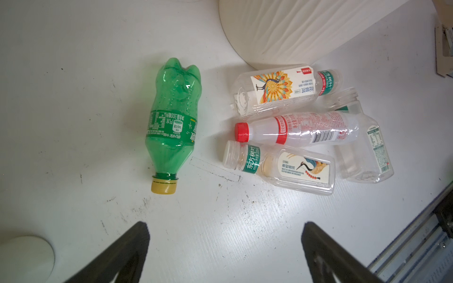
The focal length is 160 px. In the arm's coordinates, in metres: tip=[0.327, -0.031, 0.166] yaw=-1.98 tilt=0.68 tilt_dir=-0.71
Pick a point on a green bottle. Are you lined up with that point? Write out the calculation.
Green bottle: pixel (172, 124)
Where the gripper would land if lowered straight down: (200, 196)
Error right in the image ≈ -0.041 m
Error up in the image ≈ 0.086 m
Image right, in the arm's axes = (cos(yaw), sin(yaw)) = (cos(-1.98), sin(-1.98)) = (-0.398, -0.917)
Image up, in the arm's axes = (-sin(yaw), cos(yaw)) = (0.917, -0.398)
Move = error right × image right + error up × image up = -0.041 × (-0.398, -0.917) + 0.086 × (0.917, -0.398) = (0.095, 0.003) m
Target = tip + move = (0.327, -0.031) + (0.095, 0.003) = (0.422, -0.028) m
Distance to move = √(0.095² + 0.003²) = 0.095 m
Lined up (within 0.02 m)? 0.095 ≥ 0.02, so no
